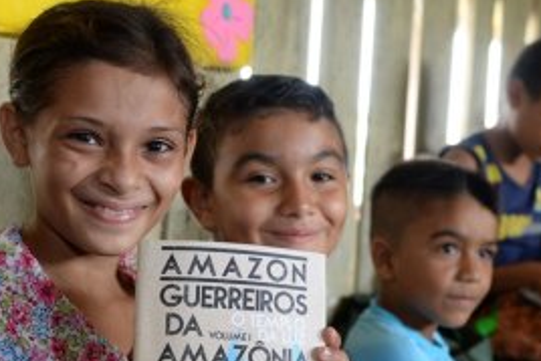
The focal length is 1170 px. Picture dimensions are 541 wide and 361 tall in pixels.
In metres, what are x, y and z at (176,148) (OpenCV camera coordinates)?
(-0.10, -0.03, 1.27)

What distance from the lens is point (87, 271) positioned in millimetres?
1277

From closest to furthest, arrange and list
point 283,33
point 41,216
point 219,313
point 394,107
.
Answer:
point 219,313 < point 41,216 < point 283,33 < point 394,107

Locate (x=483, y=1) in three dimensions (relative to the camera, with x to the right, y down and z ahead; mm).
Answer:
(648, -545, 3617)

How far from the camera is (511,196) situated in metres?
2.87

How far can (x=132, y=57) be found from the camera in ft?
4.03

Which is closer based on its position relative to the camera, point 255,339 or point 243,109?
point 255,339

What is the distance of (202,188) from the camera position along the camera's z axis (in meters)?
1.76

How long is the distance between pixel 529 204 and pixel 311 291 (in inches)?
75.8

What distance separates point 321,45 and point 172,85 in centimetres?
154

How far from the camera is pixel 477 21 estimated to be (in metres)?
3.59

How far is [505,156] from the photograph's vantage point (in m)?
2.94

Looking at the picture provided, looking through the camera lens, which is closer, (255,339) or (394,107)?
(255,339)

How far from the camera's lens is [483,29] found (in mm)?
3639

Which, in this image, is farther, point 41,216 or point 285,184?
point 285,184

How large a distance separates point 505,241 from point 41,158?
1828 mm

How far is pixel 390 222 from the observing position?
1999 mm

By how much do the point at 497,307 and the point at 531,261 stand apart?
0.78ft

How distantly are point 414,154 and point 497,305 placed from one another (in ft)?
2.53

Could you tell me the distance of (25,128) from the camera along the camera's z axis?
1.26 metres

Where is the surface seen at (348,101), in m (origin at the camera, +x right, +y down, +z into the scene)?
(0.19, -0.19, 2.90)

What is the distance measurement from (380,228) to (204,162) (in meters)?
0.42

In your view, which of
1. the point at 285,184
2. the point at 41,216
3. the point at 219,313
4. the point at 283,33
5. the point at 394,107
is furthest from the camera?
the point at 394,107
